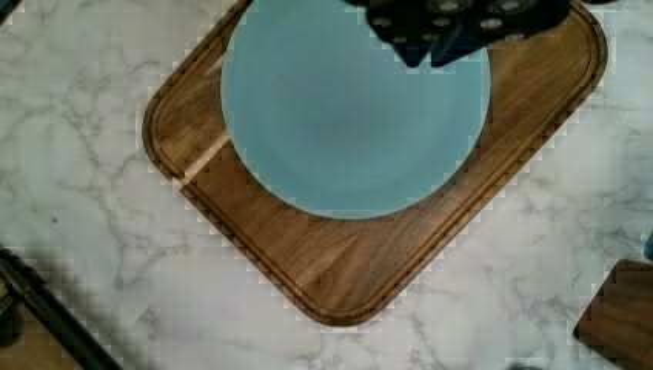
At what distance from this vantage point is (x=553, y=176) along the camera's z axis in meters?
0.457

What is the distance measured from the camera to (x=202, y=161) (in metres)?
0.485

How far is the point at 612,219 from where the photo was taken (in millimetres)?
449

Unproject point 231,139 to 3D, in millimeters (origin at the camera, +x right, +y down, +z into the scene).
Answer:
(-98, -39, 457)

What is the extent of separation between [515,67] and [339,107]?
0.560 ft

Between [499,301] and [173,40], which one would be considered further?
[173,40]

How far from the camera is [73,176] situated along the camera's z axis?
511 mm

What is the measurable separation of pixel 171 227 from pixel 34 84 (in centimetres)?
22.4

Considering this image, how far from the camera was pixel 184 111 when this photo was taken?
489 millimetres

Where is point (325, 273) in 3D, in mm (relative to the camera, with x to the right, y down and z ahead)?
(-8, 91, 461)

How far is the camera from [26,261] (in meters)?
0.513

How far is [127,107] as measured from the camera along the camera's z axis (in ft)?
1.669

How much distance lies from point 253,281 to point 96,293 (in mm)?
170

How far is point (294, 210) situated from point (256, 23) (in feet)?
0.609

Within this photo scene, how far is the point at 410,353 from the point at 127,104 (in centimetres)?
38.9

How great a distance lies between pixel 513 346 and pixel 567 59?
27.5 cm

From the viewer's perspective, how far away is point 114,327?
0.497 meters

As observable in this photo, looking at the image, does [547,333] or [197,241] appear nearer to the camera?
[547,333]

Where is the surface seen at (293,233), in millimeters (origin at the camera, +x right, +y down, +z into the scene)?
(-40, 52, 468)

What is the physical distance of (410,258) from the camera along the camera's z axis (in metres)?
0.450
